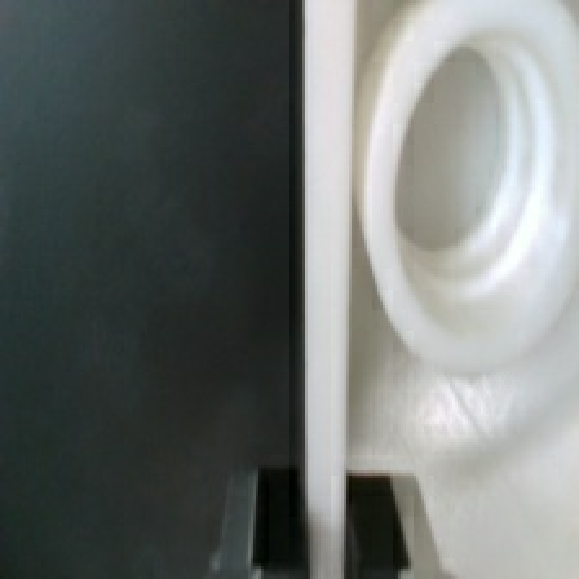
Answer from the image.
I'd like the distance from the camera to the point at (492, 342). About 104 mm.
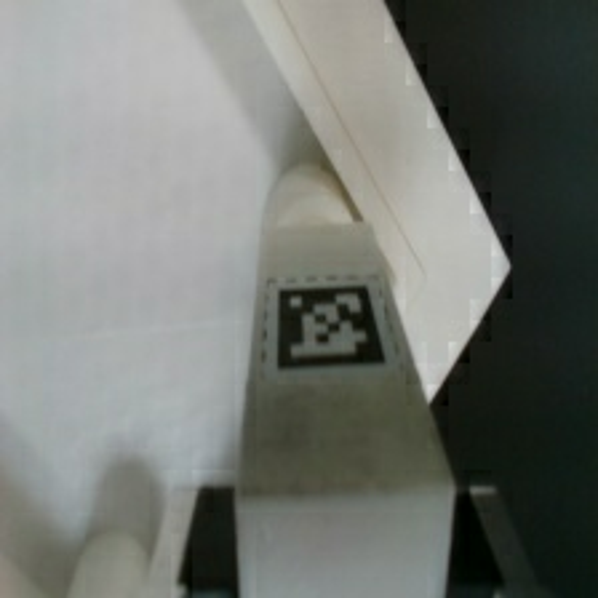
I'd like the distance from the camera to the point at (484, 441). About 184 mm.
